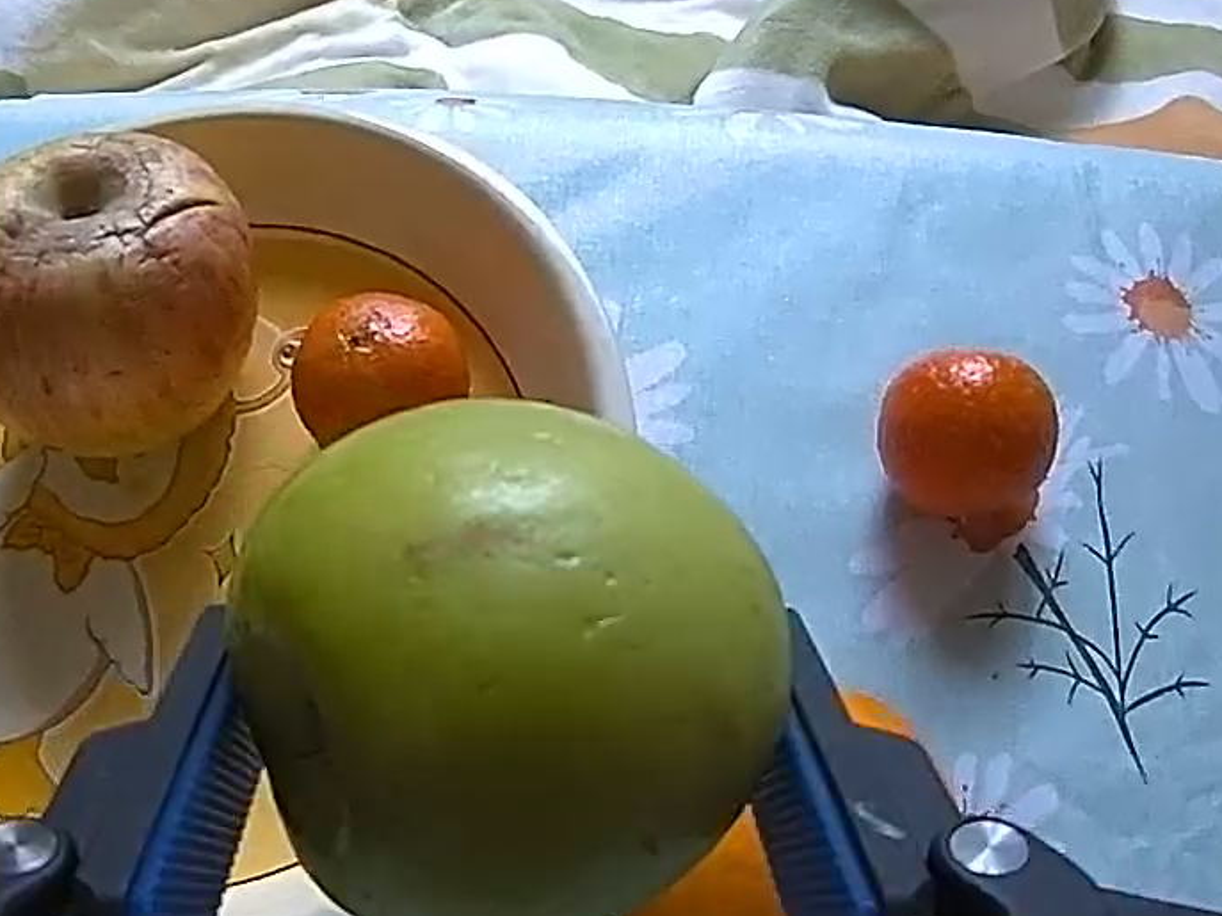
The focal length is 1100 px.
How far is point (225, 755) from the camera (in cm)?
9.3
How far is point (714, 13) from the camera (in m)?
0.579
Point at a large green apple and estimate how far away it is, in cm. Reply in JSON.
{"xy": [509, 671], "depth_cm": 8.0}
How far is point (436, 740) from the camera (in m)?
0.080
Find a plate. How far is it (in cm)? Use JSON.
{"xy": [550, 262], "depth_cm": 22.1}
